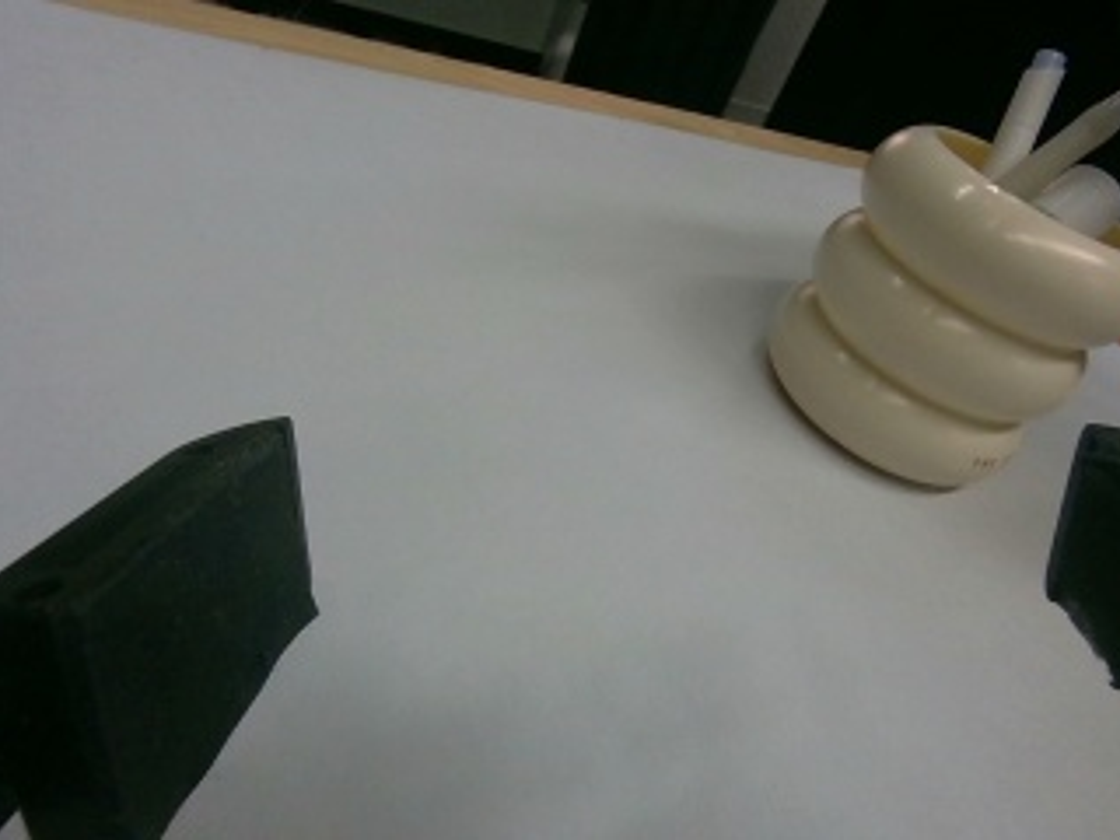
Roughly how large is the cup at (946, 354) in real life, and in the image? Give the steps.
Actual span ≈ 9.4 cm
Opposite edges: (880, 466), (1035, 208)
Apparent span = √((1035 − 880)² + (466 − 208)²) = 301 px
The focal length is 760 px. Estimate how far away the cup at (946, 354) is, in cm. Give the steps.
Distance from the camera = focal length × actual span / apparent span = 760 × 9.4 / 301 = 23.7 cm
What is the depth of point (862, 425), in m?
0.260
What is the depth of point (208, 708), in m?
0.069
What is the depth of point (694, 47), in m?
2.553
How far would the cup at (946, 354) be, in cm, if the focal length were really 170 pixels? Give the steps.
Distance from the camera = focal length × actual span / apparent span = 170 × 9.4 / 301 = 5.3 cm
